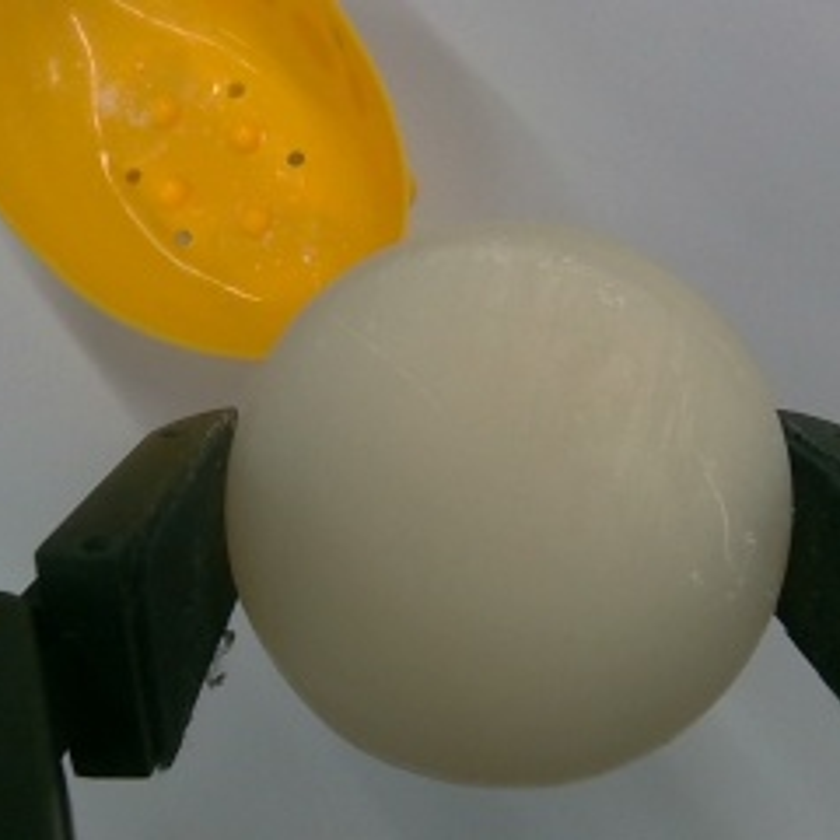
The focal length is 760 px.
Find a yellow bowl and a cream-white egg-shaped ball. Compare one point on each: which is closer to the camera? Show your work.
Yellow bowl: pixel (173, 127), depth ~ 17.7 cm
Cream-white egg-shaped ball: pixel (512, 488), depth ~ 7.9 cm
Comparison: 7.9 < 17.7
Answer: cream-white egg-shaped ball
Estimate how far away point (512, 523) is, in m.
0.08
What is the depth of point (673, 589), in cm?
7.9
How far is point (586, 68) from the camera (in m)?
0.20
